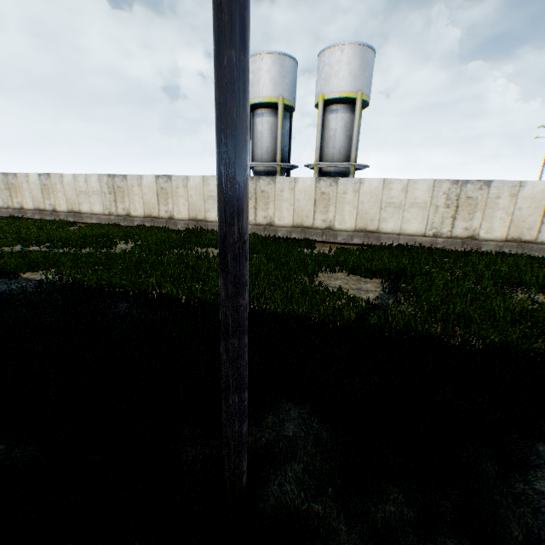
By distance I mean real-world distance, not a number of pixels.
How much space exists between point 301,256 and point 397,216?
7031 mm

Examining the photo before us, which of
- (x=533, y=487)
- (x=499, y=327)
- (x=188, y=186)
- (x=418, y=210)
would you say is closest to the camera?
(x=533, y=487)

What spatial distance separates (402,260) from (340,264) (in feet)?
9.28

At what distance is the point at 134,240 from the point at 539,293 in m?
17.1

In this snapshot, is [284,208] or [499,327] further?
[284,208]

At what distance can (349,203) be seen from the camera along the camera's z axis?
611 inches

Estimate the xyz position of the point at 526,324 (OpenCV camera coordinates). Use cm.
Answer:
(585, 119, 627)

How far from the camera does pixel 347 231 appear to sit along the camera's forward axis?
52.3ft

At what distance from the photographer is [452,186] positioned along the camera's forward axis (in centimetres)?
1388

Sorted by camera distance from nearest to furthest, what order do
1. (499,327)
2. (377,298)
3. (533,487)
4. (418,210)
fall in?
(533,487) → (499,327) → (377,298) → (418,210)

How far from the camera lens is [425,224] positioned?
14.7m

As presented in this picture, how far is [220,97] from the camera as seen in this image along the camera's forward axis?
5.25ft

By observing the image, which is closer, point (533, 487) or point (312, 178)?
point (533, 487)

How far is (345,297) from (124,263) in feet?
25.4

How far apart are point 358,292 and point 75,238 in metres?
13.7

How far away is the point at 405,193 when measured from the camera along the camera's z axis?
14570 millimetres

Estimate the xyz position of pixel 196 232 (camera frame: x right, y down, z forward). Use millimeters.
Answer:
(-4724, -2507, 16891)

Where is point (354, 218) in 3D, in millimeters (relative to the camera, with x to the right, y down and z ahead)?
(4719, -3105, 15648)

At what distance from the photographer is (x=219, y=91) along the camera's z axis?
1.60 metres

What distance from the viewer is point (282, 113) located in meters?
20.9

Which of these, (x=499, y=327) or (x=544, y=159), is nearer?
(x=499, y=327)

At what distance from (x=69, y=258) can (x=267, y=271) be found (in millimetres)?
7109

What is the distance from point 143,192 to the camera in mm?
19281
